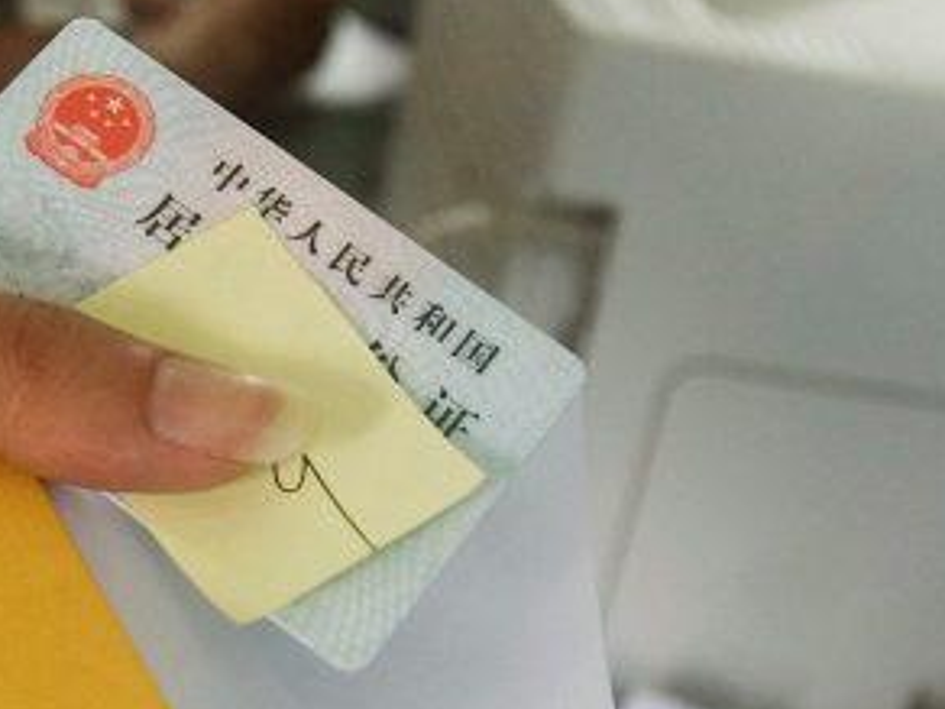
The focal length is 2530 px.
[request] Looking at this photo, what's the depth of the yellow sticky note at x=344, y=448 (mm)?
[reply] 351 mm.
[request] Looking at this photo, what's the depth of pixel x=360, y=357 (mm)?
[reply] 354 mm.
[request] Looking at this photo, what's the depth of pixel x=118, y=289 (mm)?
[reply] 362 mm.
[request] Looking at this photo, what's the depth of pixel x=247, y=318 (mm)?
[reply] 358 mm.
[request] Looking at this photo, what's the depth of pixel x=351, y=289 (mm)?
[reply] 357 mm.
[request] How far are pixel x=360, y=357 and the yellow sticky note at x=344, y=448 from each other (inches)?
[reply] 0.5 in.
